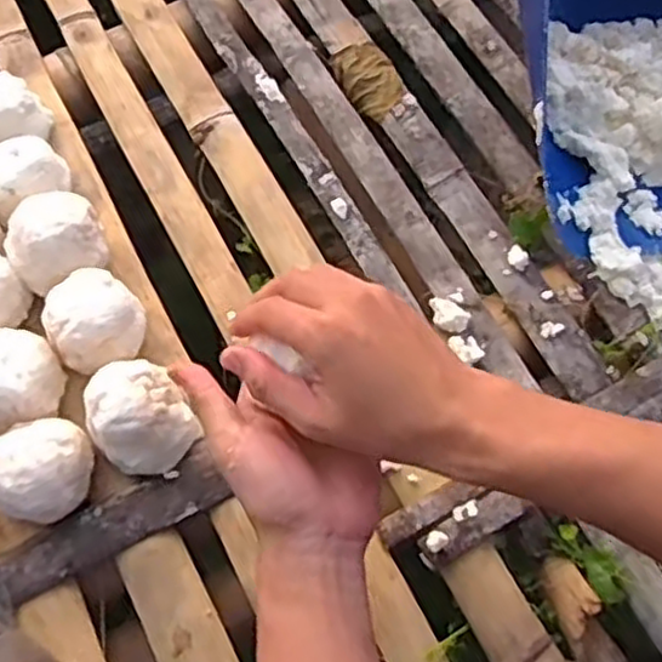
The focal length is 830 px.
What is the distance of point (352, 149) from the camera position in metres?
0.71

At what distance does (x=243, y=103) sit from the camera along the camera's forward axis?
0.74 metres

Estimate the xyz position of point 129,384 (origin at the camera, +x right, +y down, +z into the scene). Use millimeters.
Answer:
(-136, 33, 579)

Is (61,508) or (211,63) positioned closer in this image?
(61,508)

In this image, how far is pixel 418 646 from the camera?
1.902ft

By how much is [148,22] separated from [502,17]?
34.4 centimetres

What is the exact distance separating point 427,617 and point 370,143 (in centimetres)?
37.8

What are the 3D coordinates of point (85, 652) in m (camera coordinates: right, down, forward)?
(-0.160, 0.206, 0.587)

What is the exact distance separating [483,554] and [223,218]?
0.35 meters

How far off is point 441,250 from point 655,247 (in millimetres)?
170

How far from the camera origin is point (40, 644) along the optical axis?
1.905ft

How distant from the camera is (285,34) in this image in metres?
0.76

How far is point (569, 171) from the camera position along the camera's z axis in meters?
0.67

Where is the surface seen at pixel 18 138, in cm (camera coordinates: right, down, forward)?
(-25.7, -16.1, 67.7)

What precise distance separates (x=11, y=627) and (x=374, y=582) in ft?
0.78

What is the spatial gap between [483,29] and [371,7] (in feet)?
0.36

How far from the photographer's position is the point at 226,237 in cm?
71.9

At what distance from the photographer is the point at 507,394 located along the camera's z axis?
43.9 centimetres

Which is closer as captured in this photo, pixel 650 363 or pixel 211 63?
pixel 650 363

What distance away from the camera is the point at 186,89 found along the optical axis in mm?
741
